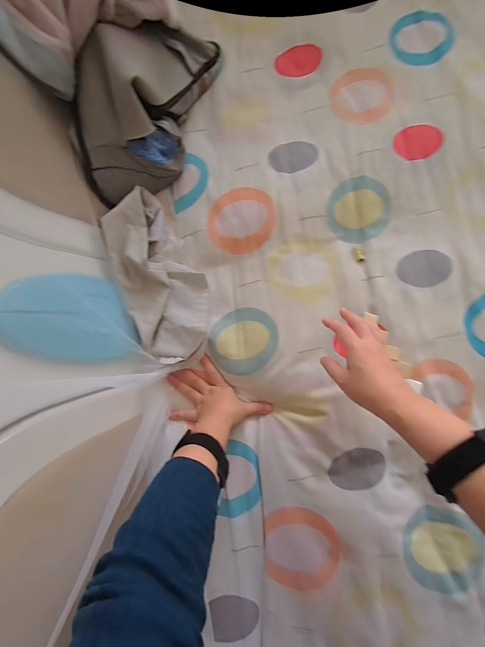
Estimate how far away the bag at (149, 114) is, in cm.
44.6
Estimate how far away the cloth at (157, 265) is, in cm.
45.6
